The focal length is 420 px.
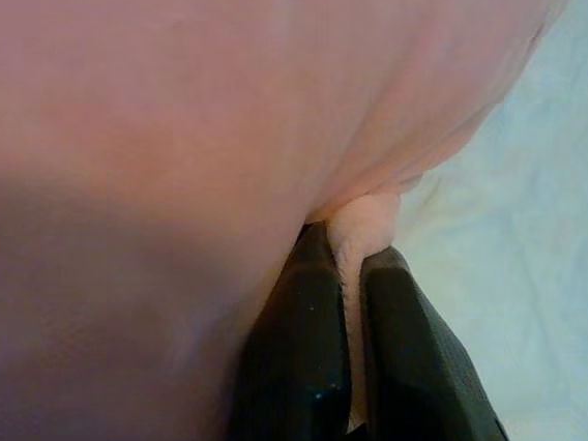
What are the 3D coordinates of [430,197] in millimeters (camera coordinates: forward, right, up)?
(170, 56, 10)

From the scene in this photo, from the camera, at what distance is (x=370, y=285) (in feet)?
0.231

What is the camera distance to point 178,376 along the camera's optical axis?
6.5cm

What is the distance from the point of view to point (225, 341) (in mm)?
66

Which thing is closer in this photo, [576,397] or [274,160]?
[274,160]

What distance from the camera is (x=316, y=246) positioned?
7.5 centimetres

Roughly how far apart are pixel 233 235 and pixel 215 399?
0.025 meters

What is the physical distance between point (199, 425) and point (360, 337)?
1.13 inches

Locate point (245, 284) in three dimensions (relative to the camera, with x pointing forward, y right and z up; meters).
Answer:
(0.068, -0.008, -0.010)

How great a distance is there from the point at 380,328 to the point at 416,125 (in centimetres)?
4.8

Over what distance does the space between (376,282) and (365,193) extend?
0.073 ft

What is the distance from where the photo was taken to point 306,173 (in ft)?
0.249

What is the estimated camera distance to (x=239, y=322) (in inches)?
2.64

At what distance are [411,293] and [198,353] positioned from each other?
0.117 feet

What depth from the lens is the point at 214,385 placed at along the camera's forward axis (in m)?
0.065

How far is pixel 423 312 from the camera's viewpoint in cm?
6.8

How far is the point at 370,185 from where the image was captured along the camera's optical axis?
0.086 metres

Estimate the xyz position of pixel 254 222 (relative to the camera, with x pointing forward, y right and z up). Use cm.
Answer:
(7.2, -0.7, 0.0)

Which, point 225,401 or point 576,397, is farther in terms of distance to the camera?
point 576,397

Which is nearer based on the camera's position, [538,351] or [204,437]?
[204,437]

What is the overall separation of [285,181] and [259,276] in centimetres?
1.7
